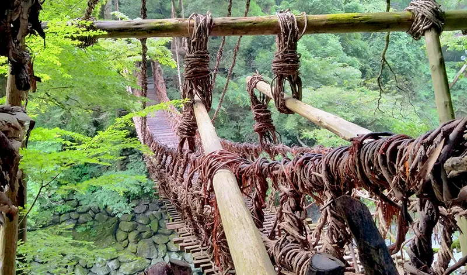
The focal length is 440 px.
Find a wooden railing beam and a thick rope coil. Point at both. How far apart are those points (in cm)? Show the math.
Wooden railing beam: at (317, 115), depth ≈ 348.2 cm
Thick rope coil: at (196, 78), depth ≈ 375.0 cm
Gap in the image plane ≈ 104.4 cm
Depth gap = 375.0 - 348.2 = 26.8 cm
Straight-line distance = √(gap in the image plane² + depth gap²) = √(104.4² + 26.8²) = 107.8 cm
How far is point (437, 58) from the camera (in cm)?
364.8
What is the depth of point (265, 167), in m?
2.477
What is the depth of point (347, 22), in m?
3.867
